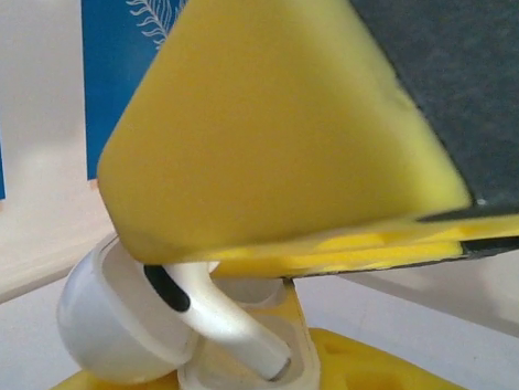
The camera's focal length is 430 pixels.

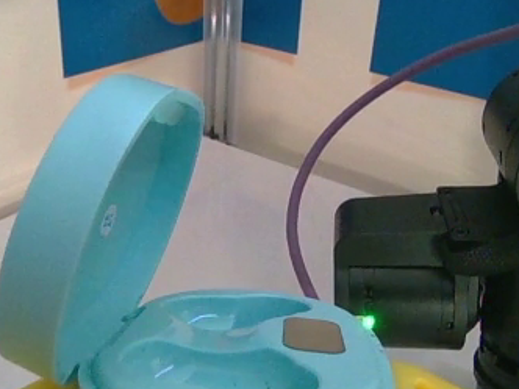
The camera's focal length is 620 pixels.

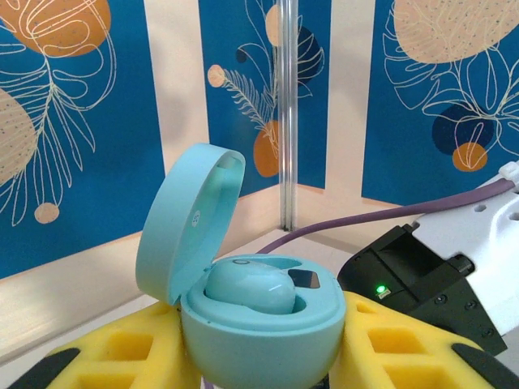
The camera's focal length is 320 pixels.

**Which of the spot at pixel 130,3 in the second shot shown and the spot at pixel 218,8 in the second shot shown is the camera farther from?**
spot at pixel 218,8 in the second shot shown

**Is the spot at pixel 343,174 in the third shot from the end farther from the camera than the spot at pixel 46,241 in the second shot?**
No.

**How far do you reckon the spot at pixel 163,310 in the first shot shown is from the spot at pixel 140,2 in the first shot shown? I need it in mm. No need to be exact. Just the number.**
697

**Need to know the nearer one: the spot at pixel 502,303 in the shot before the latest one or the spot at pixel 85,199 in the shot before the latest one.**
spot at pixel 85,199 in the shot before the latest one

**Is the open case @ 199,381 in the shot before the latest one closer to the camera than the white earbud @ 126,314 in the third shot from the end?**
No.

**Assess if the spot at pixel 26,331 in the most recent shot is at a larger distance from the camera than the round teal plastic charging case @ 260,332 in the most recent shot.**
Yes.

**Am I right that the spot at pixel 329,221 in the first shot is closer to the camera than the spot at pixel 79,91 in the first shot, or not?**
Yes.

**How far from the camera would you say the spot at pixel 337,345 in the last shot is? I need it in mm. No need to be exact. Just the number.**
74

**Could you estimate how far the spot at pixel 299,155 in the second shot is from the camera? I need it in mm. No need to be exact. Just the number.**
911

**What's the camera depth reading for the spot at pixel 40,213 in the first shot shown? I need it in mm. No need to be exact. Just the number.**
594

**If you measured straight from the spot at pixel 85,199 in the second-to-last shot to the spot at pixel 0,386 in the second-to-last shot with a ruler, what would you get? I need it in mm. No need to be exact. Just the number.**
447

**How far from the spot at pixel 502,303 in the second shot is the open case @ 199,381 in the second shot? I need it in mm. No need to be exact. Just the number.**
238

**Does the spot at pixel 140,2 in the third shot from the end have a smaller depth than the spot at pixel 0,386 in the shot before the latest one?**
No.

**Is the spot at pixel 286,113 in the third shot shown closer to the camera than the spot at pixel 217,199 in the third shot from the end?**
No.

